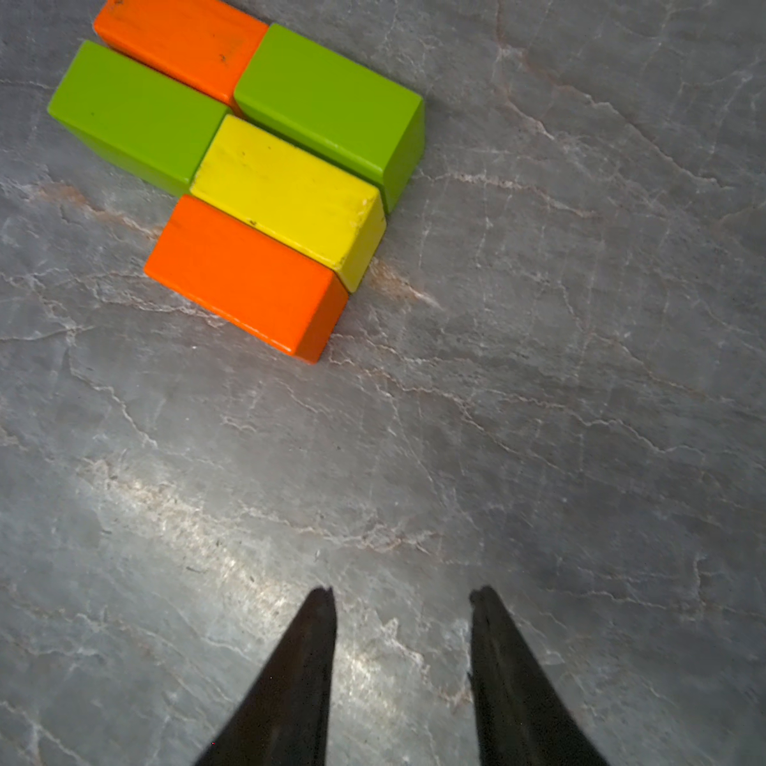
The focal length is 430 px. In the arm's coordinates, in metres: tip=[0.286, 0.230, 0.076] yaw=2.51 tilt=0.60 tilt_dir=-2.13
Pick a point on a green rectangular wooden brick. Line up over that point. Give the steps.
Green rectangular wooden brick: pixel (145, 120)
Where the gripper would land: (407, 545)
Offset right in the picture ≈ -0.091 m
Offset up in the picture ≈ 0.139 m
Picture right, in the arm's axes = (cos(yaw), sin(yaw)) = (cos(2.51), sin(2.51)) = (-0.807, 0.590)
Picture up, in the arm's axes = (-sin(yaw), cos(yaw)) = (-0.590, -0.807)
Move = offset right · picture right + offset up · picture up = -0.091 · (-0.807, 0.590) + 0.139 · (-0.590, -0.807) = (-0.009, -0.166) m
Goal = tip + move = (0.286, 0.230) + (-0.009, -0.166) = (0.277, 0.064) m
Length of the move = √((-0.009)² + (-0.166)²) = 0.166 m
Lined up before the move (within 0.02 m)? 0.166 ≥ 0.02, so no
